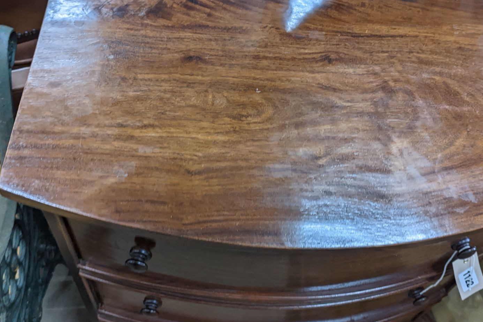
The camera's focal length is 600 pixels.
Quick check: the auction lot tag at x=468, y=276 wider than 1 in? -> Yes.
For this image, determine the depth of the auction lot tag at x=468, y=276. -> 32.3 in.
